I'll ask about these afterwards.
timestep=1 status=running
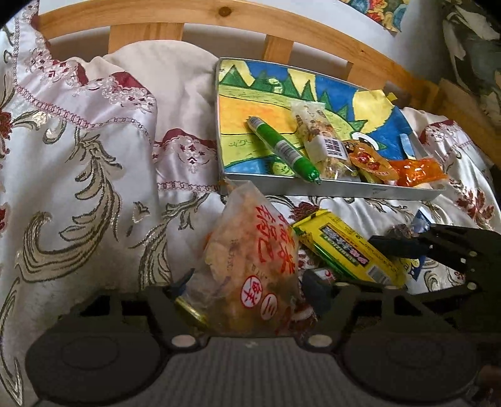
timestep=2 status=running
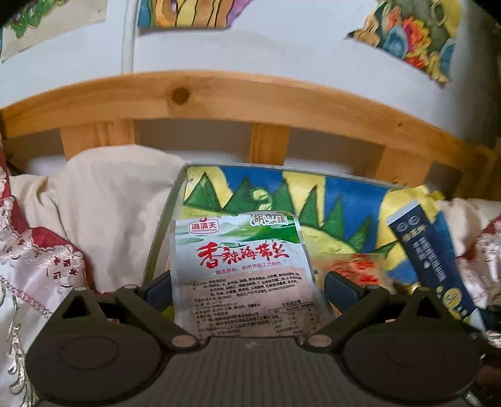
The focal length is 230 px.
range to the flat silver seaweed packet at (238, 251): 145 mm
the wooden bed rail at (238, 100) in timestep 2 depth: 228 mm
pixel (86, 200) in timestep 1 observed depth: 116 mm
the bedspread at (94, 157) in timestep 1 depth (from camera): 134 mm
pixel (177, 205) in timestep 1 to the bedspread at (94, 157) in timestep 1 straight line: 86 mm
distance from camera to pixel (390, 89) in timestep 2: 279 mm
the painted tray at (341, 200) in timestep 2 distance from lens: 276 mm
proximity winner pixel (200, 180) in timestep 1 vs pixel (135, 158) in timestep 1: pixel (135, 158) in timestep 1
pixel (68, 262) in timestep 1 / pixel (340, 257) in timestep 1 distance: 185 mm
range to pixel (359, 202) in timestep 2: 277 mm
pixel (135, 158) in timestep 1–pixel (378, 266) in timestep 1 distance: 212 mm
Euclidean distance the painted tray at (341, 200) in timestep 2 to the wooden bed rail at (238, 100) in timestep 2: 172 mm
